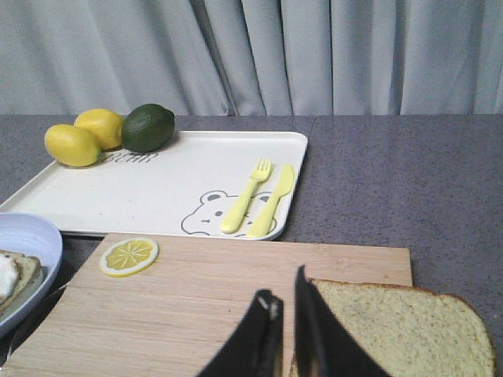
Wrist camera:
Suppose the lens faces south horizontally: is the bread near (426, 337) more to the west or east of the image centre?
[a] west [b] east
[a] west
Which side border of the image, left or right, has less space between it and the wooden cutting board near (120, 343)?
[a] right [b] left
[b] left
